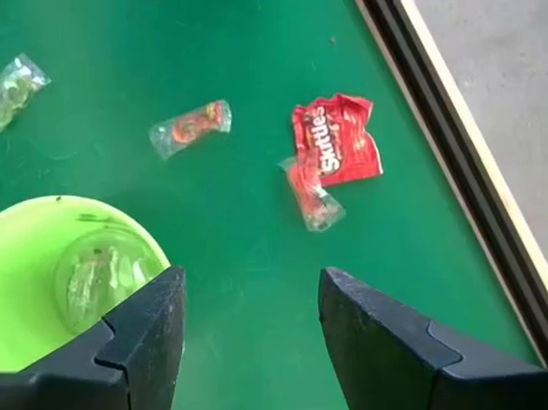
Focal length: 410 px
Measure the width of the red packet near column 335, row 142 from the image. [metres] 0.065 metres
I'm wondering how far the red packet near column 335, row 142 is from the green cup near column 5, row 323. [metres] 0.301 metres
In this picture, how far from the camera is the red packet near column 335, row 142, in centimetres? 35.5 centimetres
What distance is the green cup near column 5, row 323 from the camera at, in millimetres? 297 millimetres
